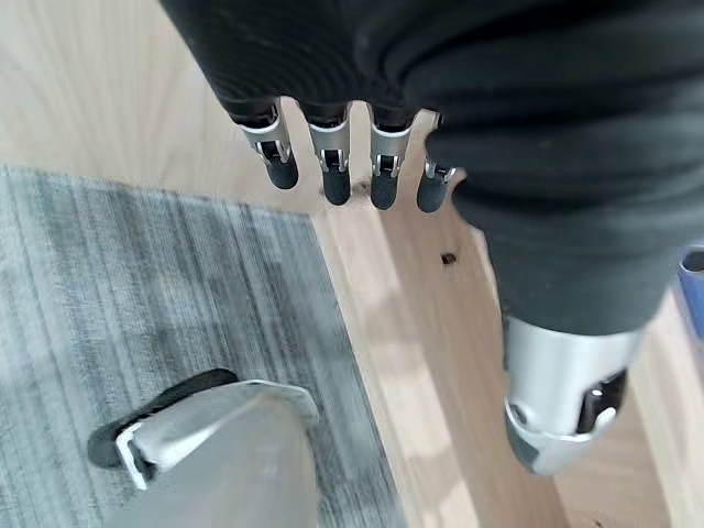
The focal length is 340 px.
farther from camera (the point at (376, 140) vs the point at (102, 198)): The point at (102, 198).
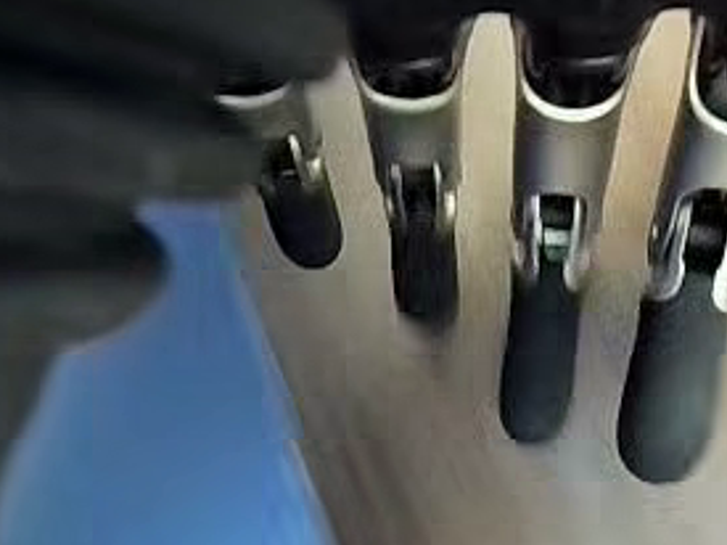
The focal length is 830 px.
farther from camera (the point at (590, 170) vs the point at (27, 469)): The point at (590, 170).
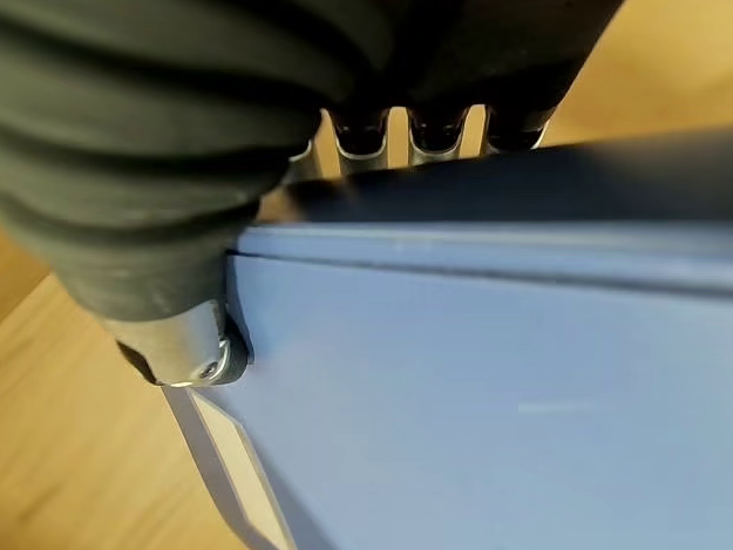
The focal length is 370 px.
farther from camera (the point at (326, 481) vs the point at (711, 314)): The point at (326, 481).
